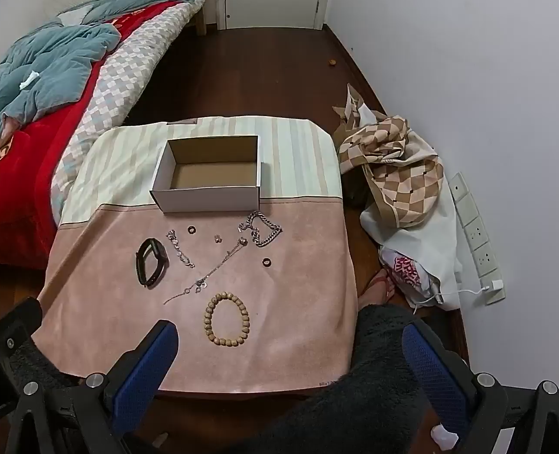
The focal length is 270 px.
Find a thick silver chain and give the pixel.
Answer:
[261,228]

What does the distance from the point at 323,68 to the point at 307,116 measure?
588mm

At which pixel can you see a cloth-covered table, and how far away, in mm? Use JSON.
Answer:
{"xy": [300, 298], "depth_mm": 400}

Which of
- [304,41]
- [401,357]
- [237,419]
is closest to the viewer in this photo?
[401,357]

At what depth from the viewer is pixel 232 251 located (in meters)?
0.431

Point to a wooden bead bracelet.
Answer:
(226, 319)

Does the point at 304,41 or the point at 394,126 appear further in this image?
the point at 304,41

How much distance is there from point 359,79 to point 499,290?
146.2cm

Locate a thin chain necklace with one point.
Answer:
(202, 281)

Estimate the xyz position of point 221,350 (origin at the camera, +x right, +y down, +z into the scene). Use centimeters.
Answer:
(-8.6, 17.9, 35.6)

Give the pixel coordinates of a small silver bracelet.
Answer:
[175, 244]

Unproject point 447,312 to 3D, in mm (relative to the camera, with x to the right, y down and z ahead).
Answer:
(616, 303, 803)

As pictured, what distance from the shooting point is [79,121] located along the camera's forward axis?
0.548 meters

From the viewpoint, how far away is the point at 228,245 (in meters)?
0.435

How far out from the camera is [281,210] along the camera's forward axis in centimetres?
47.3

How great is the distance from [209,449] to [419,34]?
170.9cm

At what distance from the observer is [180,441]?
1.936 feet

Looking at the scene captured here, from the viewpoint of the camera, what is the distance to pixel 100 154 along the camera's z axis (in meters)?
0.518

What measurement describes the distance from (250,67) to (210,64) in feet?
0.936

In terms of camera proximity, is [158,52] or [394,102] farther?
[394,102]

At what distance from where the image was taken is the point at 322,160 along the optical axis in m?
0.530

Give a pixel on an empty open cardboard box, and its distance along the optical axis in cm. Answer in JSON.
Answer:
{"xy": [209, 176], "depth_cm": 50.1}

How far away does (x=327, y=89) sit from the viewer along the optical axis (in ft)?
4.716
